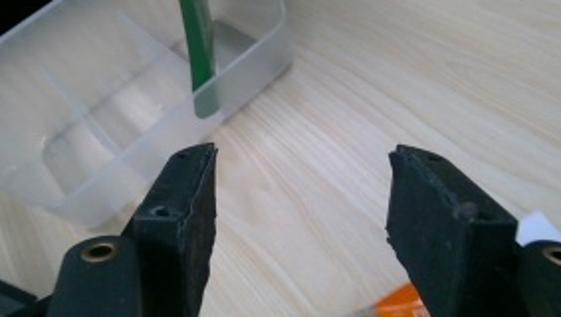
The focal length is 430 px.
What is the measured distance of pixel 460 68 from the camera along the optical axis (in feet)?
1.030

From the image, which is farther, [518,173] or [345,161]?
[345,161]

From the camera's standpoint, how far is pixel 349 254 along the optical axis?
10.09 inches

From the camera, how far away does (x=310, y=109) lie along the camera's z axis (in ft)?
1.072

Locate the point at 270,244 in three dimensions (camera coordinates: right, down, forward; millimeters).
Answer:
(-7, 54, 272)

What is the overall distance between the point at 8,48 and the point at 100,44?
0.071 m

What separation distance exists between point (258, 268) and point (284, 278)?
0.018 meters

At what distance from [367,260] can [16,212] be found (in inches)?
10.92

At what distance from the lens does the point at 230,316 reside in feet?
0.828

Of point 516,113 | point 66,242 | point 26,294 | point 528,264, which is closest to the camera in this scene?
point 528,264

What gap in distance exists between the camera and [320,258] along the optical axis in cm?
25.9

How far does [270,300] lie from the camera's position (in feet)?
0.828

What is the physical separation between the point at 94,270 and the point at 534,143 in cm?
27.5

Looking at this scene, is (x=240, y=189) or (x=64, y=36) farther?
(x=64, y=36)

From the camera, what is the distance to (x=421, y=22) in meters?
0.351

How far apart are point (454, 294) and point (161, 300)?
0.164 ft

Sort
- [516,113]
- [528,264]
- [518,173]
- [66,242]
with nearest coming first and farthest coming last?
[528,264]
[518,173]
[516,113]
[66,242]

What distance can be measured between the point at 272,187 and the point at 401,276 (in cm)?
10.1

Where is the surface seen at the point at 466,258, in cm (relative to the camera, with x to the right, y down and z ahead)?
(3.1, 1.6, 7.3)

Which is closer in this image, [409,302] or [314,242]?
[409,302]

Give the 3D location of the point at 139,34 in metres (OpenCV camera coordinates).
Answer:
(-0.118, -0.104, 0.351)

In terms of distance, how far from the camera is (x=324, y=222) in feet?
0.891

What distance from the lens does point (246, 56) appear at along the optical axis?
302mm
